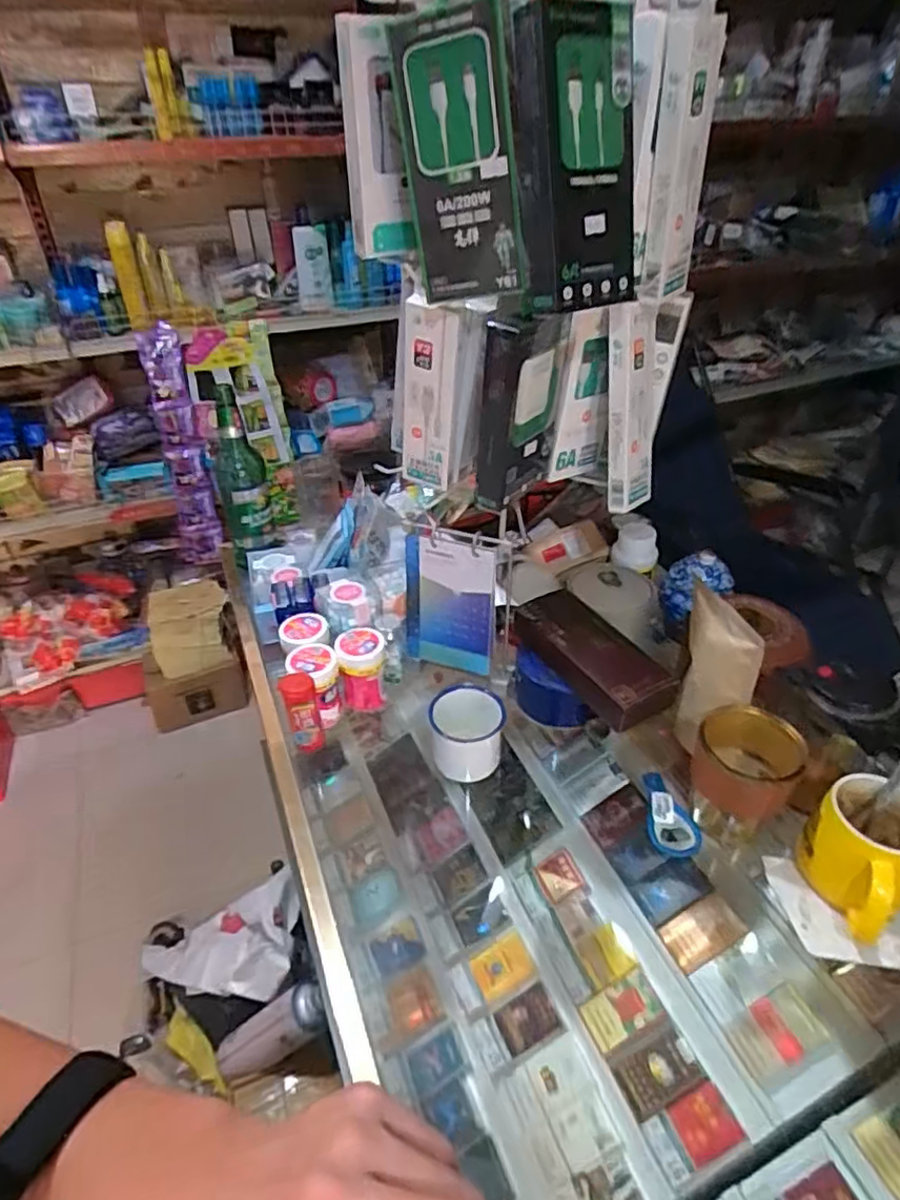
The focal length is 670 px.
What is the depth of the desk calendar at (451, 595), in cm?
75.6
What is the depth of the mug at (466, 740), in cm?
69.6
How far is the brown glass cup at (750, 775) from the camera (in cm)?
63.8
